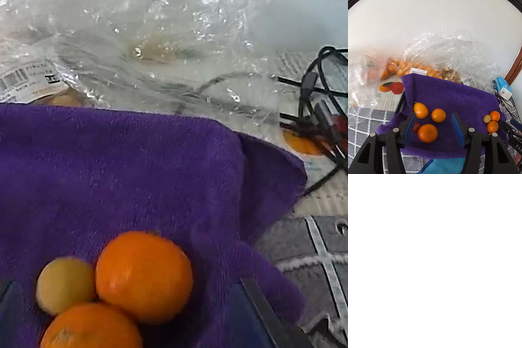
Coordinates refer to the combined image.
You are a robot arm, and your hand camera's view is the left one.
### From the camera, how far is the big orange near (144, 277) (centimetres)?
Depth: 15.7 cm.

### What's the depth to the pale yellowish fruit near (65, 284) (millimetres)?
Roughly 168 mm from the viewpoint.

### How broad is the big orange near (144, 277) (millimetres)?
It measures about 42 mm.

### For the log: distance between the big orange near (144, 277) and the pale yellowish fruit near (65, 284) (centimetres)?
~3.6 cm

